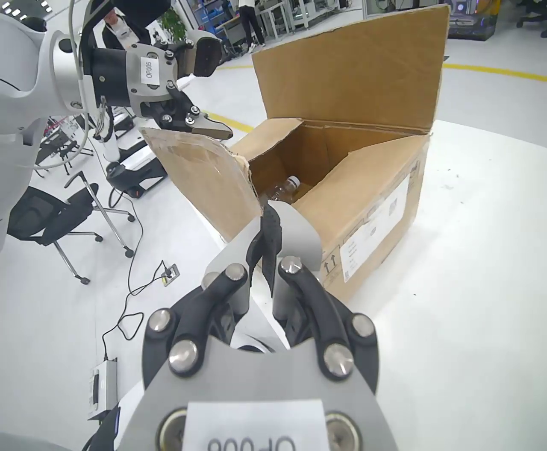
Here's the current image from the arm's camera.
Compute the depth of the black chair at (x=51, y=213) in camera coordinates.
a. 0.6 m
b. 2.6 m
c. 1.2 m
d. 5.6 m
c
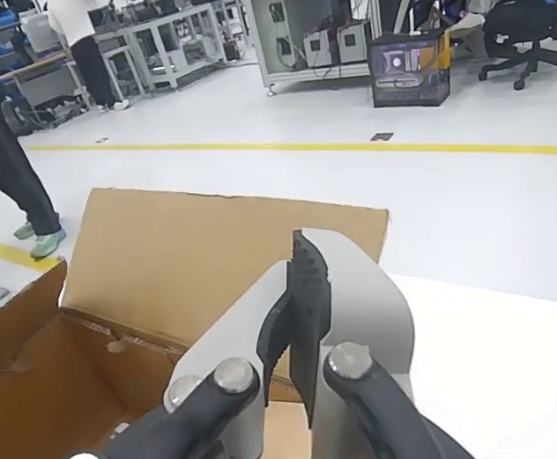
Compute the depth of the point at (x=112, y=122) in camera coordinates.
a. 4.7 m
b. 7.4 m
a
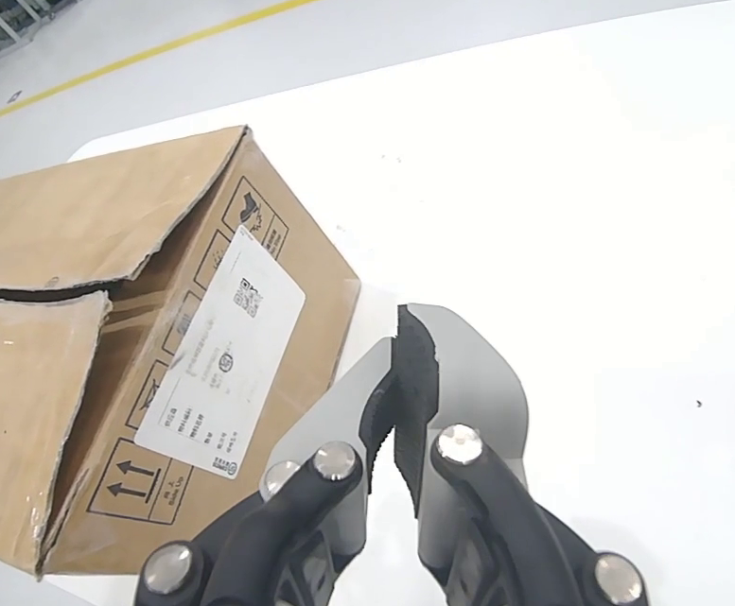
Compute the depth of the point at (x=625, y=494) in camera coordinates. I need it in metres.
0.2 m
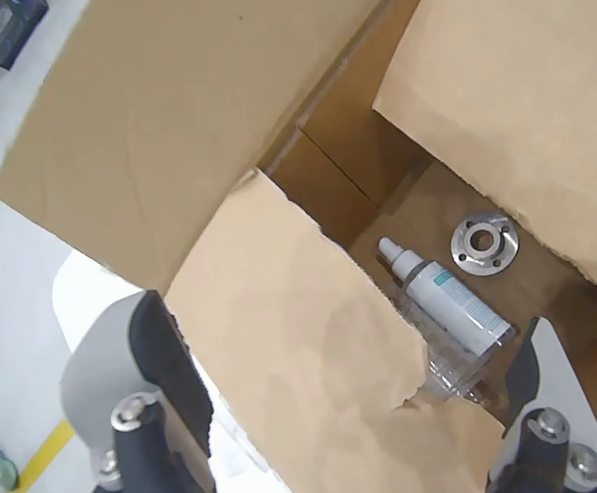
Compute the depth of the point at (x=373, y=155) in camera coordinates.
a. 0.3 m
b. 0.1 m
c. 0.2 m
a
